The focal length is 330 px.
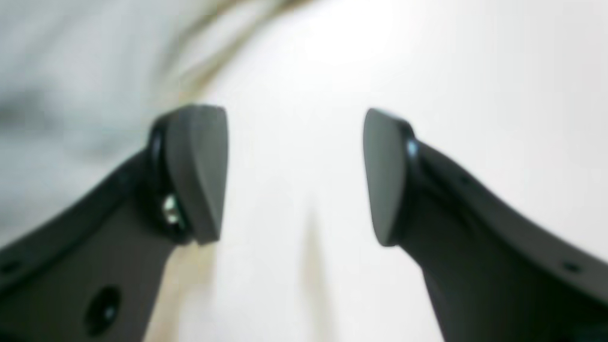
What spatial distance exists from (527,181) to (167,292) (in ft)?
0.705

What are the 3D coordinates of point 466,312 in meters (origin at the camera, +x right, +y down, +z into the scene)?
(0.034, 0.029, 0.071)

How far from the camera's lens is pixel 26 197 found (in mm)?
168

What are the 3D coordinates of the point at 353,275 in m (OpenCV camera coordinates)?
(0.028, 0.059, 0.191)

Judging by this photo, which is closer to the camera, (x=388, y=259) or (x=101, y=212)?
(x=101, y=212)

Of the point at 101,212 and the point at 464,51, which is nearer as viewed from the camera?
the point at 101,212

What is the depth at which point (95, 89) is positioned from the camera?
0.539 ft

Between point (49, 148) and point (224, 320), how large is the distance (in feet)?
0.427

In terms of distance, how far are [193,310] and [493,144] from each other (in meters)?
0.193

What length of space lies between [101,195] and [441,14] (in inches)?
7.27

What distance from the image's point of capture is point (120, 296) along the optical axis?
7.1 centimetres

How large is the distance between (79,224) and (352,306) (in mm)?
162

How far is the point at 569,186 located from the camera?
0.201 metres

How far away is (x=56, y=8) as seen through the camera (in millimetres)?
158

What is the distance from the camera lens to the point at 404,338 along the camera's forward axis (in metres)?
0.199

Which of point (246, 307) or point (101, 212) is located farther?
point (246, 307)

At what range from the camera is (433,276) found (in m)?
0.082

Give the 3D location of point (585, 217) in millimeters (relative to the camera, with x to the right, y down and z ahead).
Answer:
(171, 28, 204)

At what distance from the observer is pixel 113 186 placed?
0.247ft

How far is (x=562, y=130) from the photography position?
195 millimetres

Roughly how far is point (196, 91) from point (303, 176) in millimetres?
73
